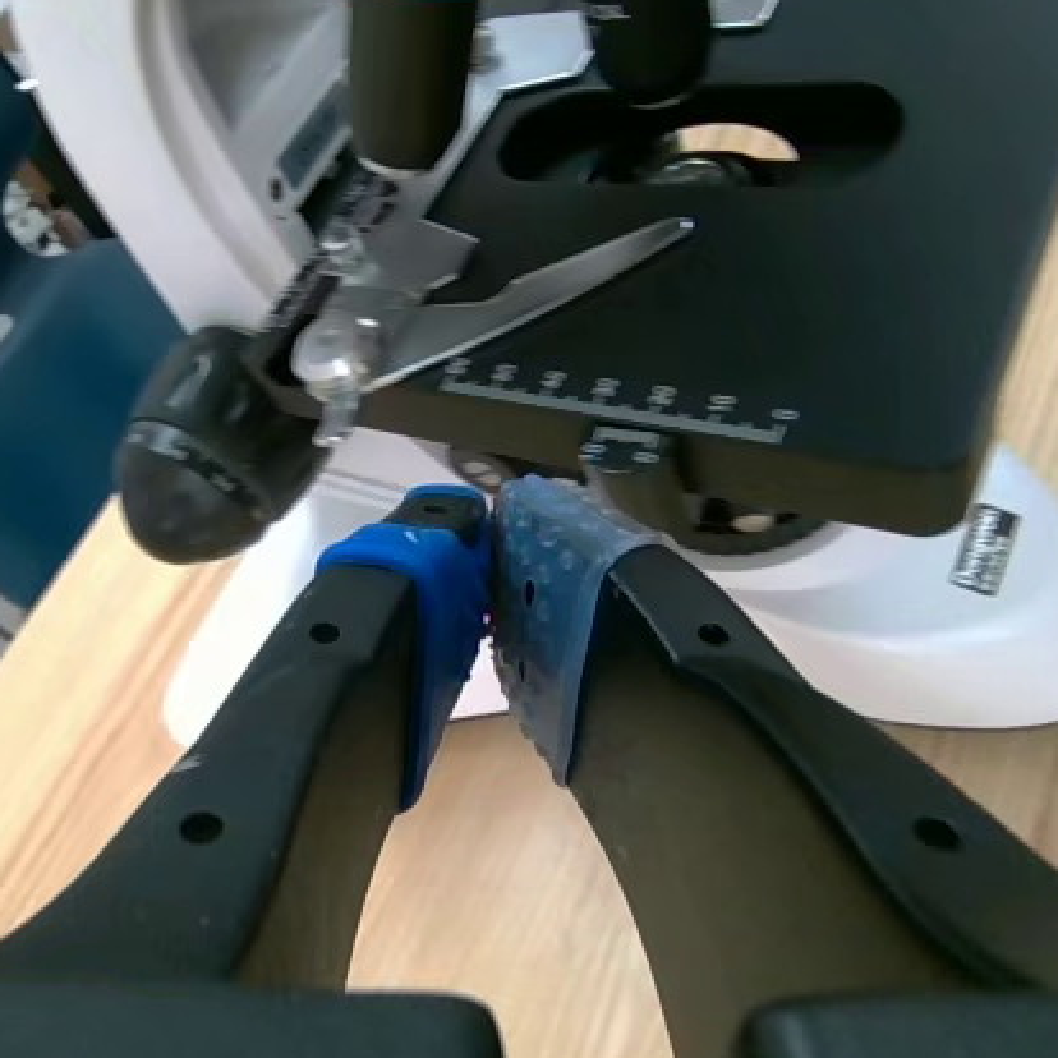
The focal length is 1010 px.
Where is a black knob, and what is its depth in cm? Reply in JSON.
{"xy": [215, 461], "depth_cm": 25.9}
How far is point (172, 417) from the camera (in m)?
0.261
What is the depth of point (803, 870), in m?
0.074
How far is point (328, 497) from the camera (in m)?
0.331
